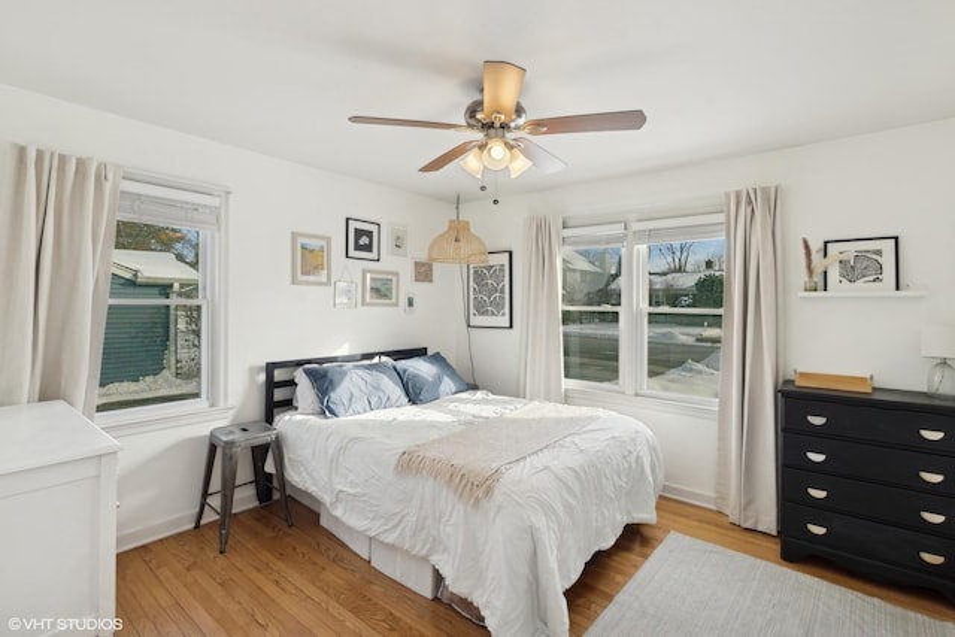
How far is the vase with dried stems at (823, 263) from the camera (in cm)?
287.3
